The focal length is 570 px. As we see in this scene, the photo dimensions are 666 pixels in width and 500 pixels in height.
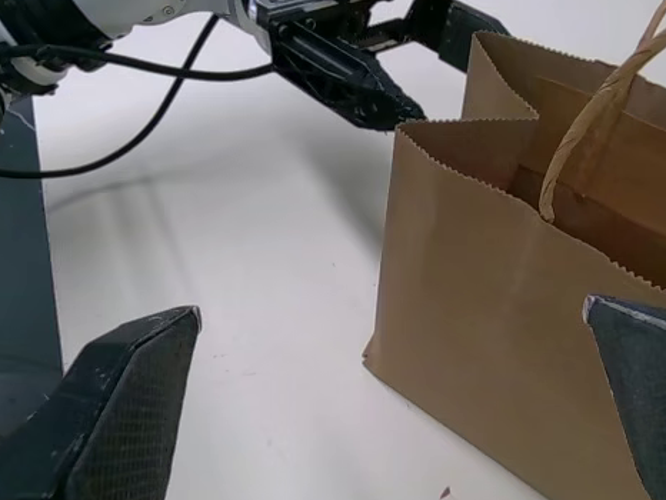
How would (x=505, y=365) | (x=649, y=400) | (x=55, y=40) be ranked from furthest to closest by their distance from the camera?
(x=55, y=40)
(x=505, y=365)
(x=649, y=400)

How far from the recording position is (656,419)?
0.263ft

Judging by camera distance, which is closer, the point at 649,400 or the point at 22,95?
the point at 649,400

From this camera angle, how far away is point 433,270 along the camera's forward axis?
0.680 feet

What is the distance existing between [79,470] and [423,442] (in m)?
0.24

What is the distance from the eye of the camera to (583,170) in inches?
10.56

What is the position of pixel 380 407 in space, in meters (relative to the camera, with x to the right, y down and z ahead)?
(0.025, 0.082, 0.291)

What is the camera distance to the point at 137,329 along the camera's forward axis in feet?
0.28

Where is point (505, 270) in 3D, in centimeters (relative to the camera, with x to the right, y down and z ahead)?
(5.6, 0.7, 18.2)

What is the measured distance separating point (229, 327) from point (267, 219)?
0.258 ft

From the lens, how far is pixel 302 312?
0.33m

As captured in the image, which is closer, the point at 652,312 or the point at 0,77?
the point at 652,312

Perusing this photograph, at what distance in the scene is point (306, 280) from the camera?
339 millimetres

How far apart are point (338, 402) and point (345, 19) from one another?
0.619ft

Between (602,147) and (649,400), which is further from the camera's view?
(602,147)

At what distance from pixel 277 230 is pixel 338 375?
105 mm

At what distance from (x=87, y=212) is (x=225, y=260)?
0.10 meters

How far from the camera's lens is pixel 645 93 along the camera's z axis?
0.776 ft

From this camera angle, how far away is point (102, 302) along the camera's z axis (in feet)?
1.11

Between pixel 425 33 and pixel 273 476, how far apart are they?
0.24 m

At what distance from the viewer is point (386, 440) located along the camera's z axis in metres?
0.28

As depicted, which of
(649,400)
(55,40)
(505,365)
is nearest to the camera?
(649,400)

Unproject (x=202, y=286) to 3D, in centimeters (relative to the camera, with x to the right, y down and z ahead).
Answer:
(-7.8, 2.2, 33.9)
